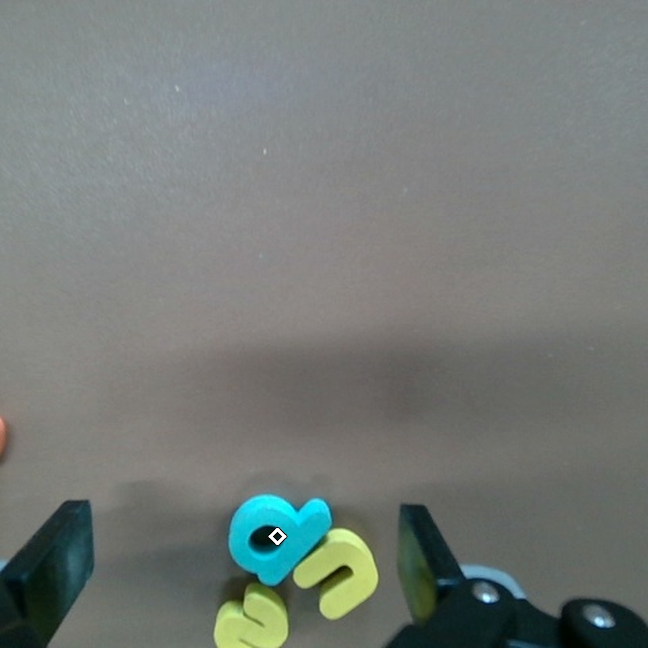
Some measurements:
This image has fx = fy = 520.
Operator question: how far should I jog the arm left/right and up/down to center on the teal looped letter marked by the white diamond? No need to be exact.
9 mm to the right and 9 mm down

